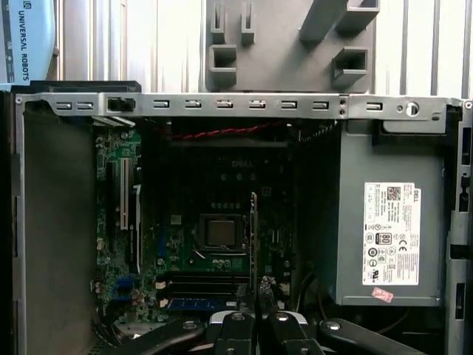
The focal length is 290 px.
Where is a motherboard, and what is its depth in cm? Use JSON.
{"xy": [176, 212], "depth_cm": 36.3}
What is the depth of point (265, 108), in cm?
20.2
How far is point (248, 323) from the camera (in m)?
0.112
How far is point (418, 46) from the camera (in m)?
0.365
